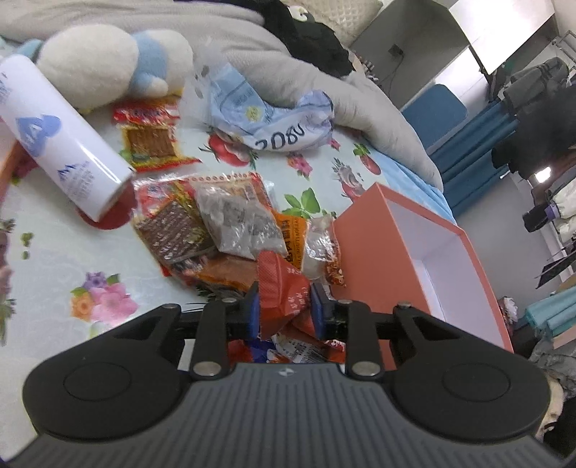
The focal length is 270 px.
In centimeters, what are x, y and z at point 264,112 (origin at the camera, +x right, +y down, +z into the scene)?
(-3.8, -18.6, 41.3)

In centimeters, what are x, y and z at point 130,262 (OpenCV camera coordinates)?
(-13.9, 3.3, 20.9)

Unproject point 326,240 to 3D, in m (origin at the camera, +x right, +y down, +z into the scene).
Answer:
(0.044, 0.016, 0.306)

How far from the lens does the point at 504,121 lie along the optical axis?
1.61m

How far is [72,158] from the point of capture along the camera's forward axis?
0.16 metres

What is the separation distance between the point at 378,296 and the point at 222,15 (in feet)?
1.99

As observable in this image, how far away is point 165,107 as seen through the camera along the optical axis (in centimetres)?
32.1

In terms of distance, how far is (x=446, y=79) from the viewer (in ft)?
4.84

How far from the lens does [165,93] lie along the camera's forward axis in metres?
0.29

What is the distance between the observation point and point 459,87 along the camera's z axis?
1539 mm

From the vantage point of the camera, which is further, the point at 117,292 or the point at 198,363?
the point at 117,292

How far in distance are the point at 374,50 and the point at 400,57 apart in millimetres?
209

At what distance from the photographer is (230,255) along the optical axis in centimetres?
24.2

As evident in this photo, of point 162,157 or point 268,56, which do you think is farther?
point 268,56

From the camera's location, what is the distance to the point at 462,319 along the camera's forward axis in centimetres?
42.6

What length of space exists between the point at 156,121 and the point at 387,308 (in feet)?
1.17

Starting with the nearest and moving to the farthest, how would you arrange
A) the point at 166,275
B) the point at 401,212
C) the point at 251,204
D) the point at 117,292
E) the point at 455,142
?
the point at 117,292, the point at 166,275, the point at 251,204, the point at 401,212, the point at 455,142

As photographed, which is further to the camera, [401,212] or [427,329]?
[401,212]

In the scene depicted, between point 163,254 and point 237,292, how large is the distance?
77mm

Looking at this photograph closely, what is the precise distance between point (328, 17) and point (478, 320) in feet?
6.09

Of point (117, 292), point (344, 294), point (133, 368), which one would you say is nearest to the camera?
point (133, 368)

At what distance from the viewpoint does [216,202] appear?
25.1 cm
